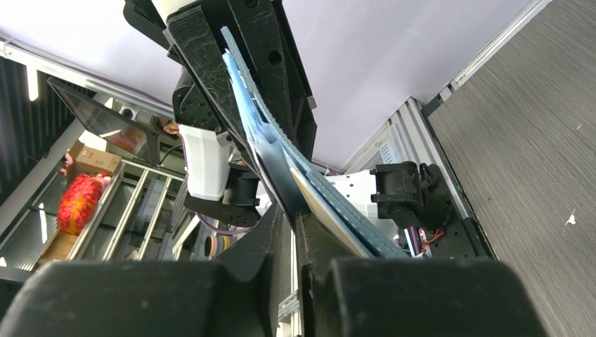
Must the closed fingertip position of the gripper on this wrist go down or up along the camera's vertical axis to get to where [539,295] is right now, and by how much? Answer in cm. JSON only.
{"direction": "down", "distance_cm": 13.0}

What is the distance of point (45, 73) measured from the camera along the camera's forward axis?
63.5cm

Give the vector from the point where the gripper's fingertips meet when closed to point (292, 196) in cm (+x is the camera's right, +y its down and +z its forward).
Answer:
(0.2, -0.9, -3.6)

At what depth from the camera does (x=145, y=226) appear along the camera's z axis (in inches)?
151.35

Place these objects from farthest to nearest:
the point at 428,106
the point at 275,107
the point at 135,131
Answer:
the point at 428,106 > the point at 135,131 > the point at 275,107

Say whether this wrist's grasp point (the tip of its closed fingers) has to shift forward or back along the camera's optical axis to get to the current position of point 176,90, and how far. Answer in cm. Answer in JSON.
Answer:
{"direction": "forward", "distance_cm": 14.7}

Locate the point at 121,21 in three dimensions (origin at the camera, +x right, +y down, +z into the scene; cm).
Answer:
(-32.5, -28.5, 56.7)

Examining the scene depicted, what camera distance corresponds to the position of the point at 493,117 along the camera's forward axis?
19.56 inches

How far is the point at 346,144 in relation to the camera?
32.64 inches

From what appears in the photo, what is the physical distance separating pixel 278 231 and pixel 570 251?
0.409 meters

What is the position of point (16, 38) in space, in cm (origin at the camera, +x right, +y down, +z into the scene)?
(-55.0, -26.4, 59.7)

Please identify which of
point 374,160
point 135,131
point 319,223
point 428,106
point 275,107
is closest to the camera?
point 319,223

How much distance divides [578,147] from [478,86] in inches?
8.39

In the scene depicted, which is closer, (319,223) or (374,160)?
(319,223)

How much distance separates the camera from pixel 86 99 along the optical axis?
22.72 inches

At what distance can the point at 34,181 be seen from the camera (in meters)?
3.692

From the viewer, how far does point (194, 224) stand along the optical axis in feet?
2.267

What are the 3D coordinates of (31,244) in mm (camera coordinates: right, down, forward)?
(-3023, 833, 3454)

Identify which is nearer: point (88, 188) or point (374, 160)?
point (374, 160)

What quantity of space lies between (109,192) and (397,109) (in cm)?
397.1

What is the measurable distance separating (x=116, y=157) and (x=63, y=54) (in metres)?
3.812

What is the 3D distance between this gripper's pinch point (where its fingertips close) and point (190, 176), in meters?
0.325

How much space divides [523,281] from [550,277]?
0.030 metres

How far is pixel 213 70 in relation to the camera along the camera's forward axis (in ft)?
0.556

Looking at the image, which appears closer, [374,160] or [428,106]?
[428,106]

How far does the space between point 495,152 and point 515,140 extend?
0.031m

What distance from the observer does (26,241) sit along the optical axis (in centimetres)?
344.7
